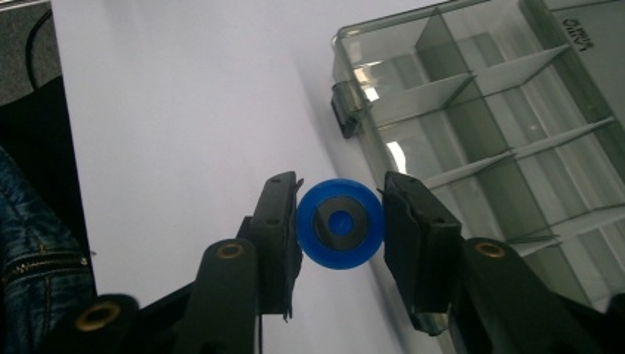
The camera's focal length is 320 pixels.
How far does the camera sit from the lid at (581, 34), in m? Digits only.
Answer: 0.220
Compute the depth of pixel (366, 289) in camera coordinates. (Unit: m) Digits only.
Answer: 0.185
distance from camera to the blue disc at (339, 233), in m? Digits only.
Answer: 0.092
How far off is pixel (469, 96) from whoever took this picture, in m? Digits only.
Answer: 0.185
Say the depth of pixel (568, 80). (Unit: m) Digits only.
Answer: 0.195
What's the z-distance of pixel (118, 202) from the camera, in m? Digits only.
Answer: 0.192
